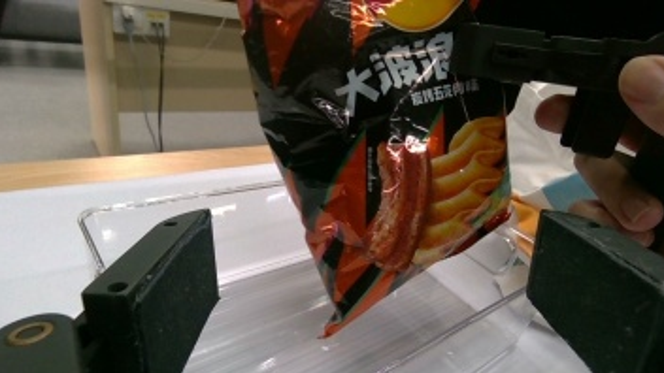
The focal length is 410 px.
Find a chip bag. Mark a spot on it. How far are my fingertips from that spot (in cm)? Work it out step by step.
Where the fingertips would meet: at (366, 253), depth ≈ 11.4 cm
Chip bag: at (383, 127), depth ≈ 20.2 cm
Ahead = object depth - fingertip depth = 20.2 - 11.4 = 8.8 cm
Right of the fingertips ≈ 1.6 cm
Down from the fingertips ≈ -5.6 cm
Total distance = √(ahead² + right² + down²) = √(8.8² + 1.6² + (-5.6)²) = 10.6 cm
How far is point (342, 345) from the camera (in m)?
0.277
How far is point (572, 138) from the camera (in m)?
0.212
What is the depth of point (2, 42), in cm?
286.5
